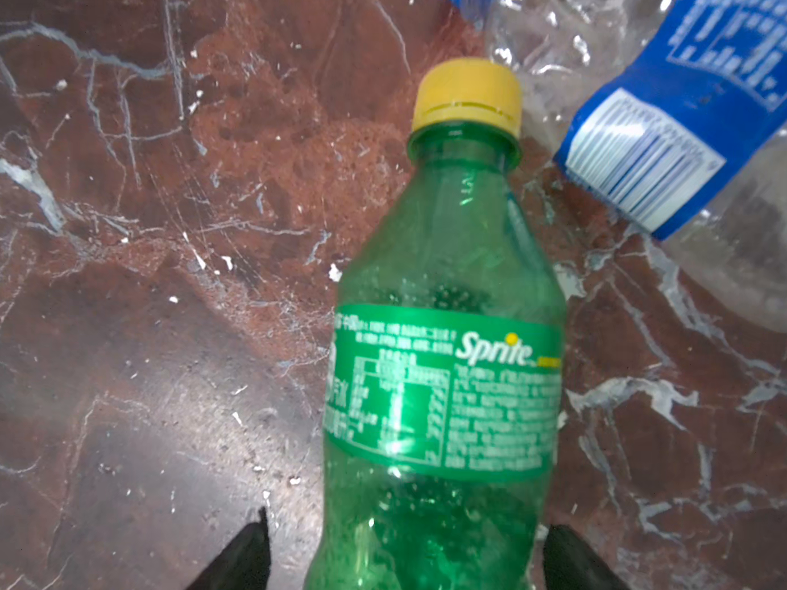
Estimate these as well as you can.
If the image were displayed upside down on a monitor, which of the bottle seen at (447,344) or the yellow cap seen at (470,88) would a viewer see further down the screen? the yellow cap
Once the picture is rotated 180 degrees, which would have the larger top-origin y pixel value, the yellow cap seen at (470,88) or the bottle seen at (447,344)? the yellow cap
